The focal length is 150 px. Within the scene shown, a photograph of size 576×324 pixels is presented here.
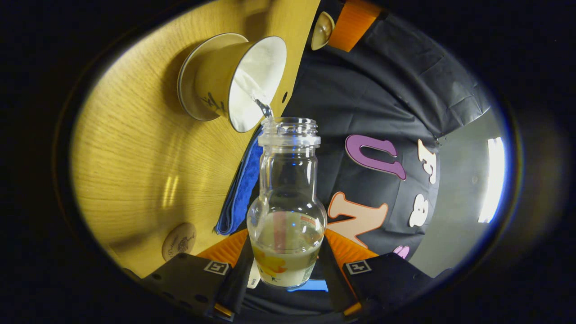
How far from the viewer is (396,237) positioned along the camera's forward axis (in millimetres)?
541

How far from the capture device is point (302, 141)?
0.281ft

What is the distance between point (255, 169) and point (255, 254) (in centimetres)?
33.5

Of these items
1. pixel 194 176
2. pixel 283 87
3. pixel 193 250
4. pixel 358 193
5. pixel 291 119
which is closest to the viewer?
pixel 291 119

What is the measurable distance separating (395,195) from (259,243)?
2.543 ft

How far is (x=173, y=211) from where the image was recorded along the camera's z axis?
14.4cm

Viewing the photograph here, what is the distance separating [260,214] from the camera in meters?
0.10

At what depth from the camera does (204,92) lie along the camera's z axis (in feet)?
0.28

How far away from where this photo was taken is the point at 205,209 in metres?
0.25

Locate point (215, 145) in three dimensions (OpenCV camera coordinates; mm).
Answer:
(-119, -39, 213)

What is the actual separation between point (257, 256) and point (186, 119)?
0.557 ft

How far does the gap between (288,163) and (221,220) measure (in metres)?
0.33

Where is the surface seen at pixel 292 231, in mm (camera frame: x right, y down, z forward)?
(3, 50, 88)

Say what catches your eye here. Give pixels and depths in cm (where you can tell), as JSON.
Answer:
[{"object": "lid", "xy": [322, 30]}, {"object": "water bottle", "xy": [288, 211]}, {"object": "blue towel", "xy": [240, 189], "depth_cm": 35.6}, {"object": "counter", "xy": [135, 157]}, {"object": "coaster", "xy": [178, 241], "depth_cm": 12.8}, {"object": "teacup", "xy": [234, 81]}]

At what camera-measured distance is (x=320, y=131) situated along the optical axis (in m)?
0.63

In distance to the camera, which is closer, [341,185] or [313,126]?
[313,126]

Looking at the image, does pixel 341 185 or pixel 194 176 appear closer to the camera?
pixel 194 176

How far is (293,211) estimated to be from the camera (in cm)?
9.1
